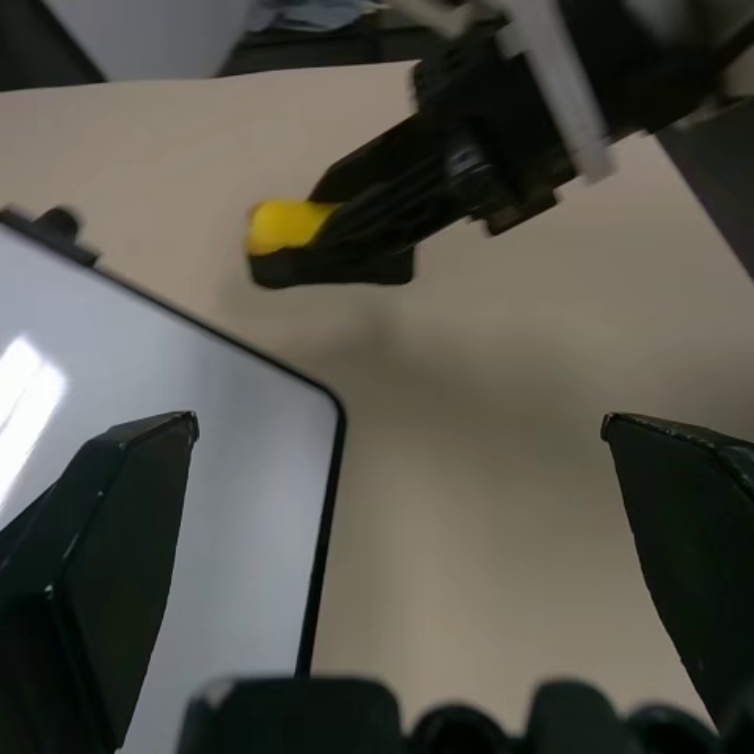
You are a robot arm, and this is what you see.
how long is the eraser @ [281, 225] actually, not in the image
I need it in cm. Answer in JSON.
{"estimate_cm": 2.8}
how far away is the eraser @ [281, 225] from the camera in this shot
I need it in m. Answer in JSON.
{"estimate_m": 0.233}
